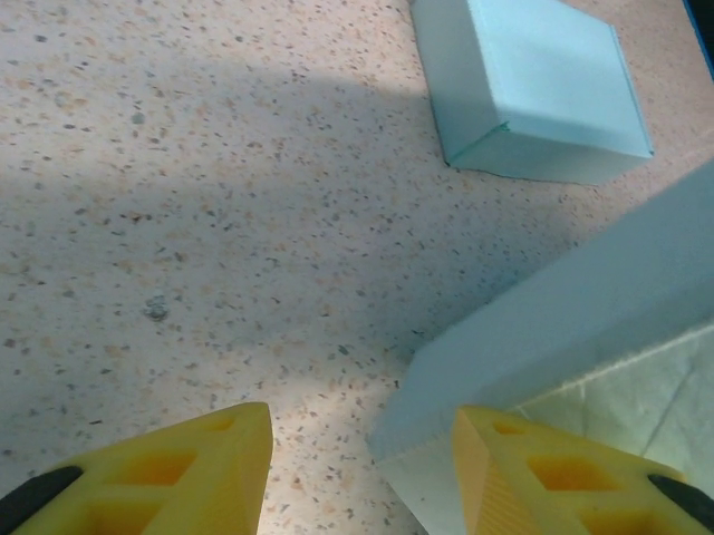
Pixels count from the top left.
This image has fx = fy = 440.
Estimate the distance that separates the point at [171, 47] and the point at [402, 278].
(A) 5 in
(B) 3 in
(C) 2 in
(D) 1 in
(A)
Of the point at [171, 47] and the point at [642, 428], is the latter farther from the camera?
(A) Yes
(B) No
(B)
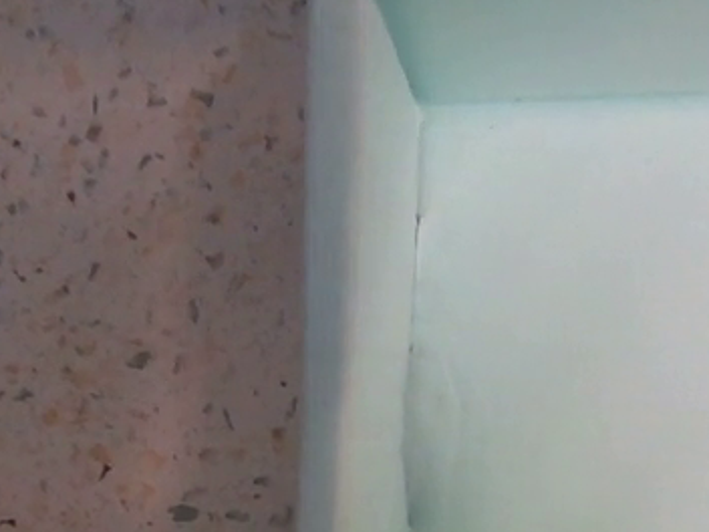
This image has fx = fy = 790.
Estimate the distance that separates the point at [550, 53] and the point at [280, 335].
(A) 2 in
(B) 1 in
(A)
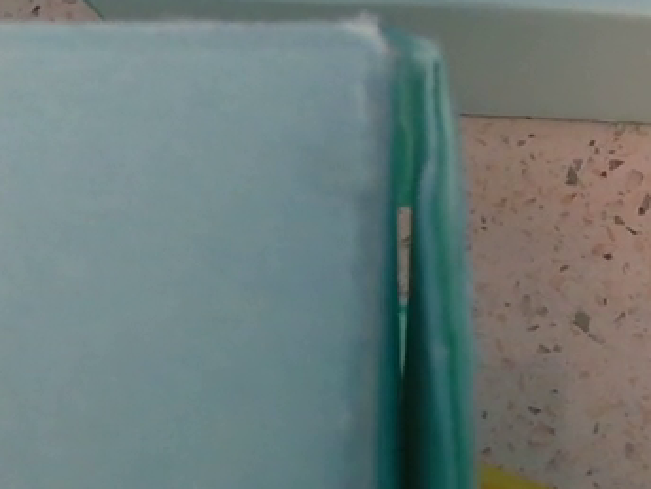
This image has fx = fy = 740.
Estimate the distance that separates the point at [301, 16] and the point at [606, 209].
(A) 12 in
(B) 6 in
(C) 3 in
(C)
